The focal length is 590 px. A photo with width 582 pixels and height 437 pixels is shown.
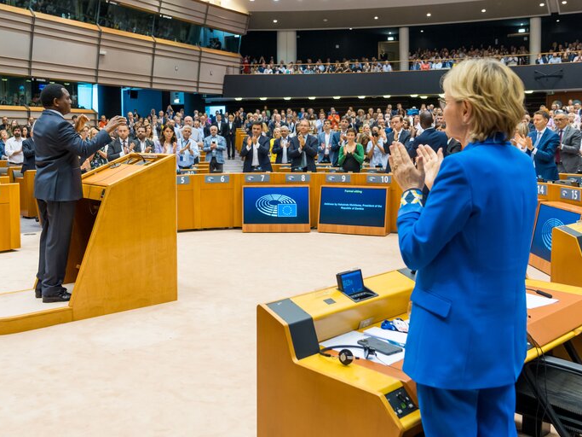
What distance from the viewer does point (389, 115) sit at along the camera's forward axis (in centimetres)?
1866

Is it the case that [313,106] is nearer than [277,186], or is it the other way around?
[277,186]

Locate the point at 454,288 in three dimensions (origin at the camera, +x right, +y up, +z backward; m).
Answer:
(0.44, -0.19, -1.59)

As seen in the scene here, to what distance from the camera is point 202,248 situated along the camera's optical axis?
790cm

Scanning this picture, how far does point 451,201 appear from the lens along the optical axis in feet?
5.08

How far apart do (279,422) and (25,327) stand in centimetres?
299

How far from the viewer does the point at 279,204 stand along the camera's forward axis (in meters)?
9.32

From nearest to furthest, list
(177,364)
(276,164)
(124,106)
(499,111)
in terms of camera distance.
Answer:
(499,111) < (177,364) < (276,164) < (124,106)

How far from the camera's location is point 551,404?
92.5 inches

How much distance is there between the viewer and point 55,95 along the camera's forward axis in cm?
457

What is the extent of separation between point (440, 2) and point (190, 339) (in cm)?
2264

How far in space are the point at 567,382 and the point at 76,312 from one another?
12.0 feet

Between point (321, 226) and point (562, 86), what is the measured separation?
17404 mm

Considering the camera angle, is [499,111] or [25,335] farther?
[25,335]

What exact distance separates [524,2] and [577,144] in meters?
19.1

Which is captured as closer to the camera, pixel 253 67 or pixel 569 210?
pixel 569 210

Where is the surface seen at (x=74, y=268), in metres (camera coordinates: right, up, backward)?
(-2.00, -0.46, -5.39)

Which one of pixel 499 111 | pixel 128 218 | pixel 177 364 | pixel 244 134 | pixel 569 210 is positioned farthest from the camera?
pixel 244 134

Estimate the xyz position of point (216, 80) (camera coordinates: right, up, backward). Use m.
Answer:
(-3.31, 6.07, -25.86)

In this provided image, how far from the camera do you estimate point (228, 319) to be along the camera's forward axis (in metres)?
4.81

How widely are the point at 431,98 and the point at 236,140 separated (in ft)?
33.4

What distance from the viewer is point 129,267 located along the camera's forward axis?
16.4 ft

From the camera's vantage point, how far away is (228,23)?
994 inches
